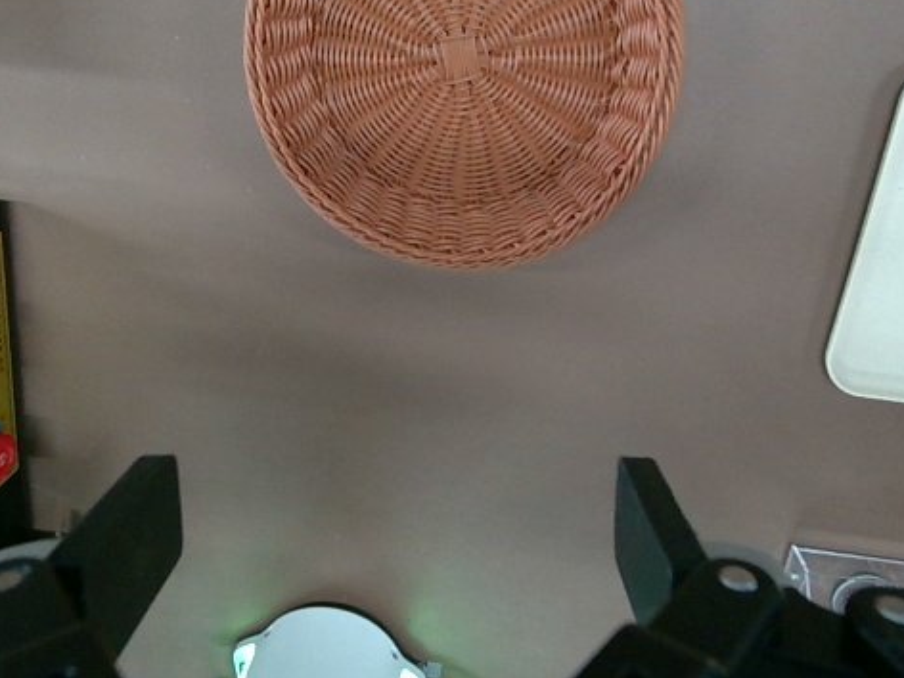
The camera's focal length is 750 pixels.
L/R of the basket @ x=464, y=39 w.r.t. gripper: right
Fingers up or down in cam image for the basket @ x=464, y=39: up
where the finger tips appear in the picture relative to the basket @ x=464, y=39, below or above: below
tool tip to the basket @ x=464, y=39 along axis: 39.3 cm
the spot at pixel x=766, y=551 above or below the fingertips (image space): below
